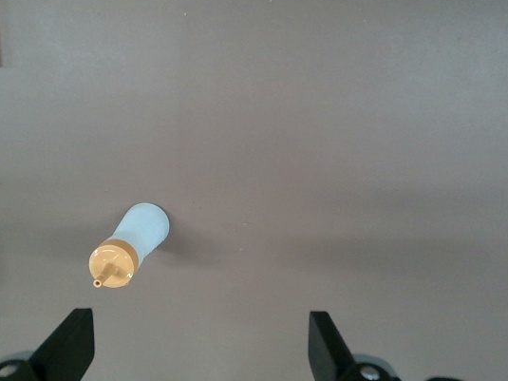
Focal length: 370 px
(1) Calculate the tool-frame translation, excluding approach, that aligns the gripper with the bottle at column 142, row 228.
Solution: left 9.9 centimetres; down 3.5 centimetres
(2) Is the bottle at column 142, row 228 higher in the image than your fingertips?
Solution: yes
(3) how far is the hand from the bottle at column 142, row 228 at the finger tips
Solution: ~33.6 centimetres
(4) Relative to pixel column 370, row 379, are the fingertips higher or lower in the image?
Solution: higher
